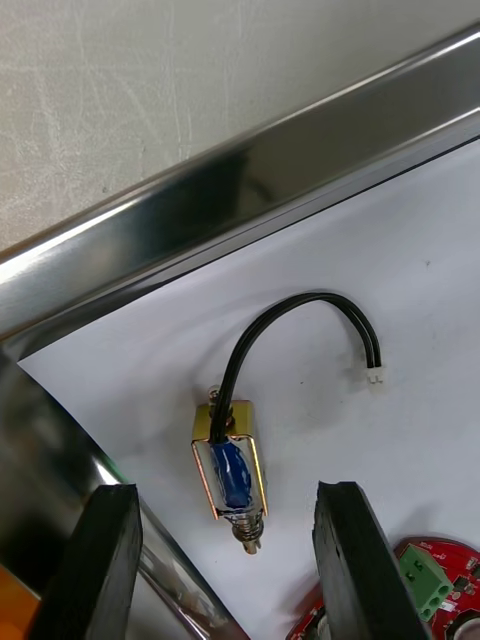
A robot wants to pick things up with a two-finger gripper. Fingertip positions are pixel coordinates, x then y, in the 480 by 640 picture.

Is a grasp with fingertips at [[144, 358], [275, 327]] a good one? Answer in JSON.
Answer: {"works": false, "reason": "slips"}

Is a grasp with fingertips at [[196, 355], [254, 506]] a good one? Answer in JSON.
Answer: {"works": false, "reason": "finger_hits_object"}

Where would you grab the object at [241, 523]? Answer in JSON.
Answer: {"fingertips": [[149, 454], [301, 442]]}

